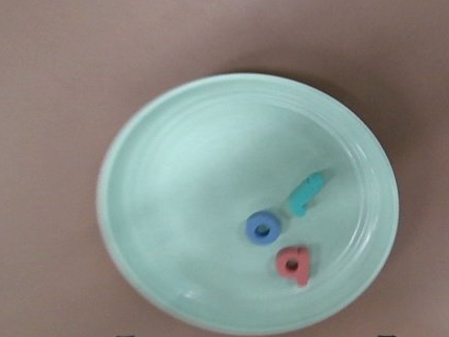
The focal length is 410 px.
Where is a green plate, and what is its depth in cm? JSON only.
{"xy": [155, 198], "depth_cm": 28.4}
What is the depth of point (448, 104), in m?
0.266
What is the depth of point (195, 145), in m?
0.269
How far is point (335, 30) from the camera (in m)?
0.245
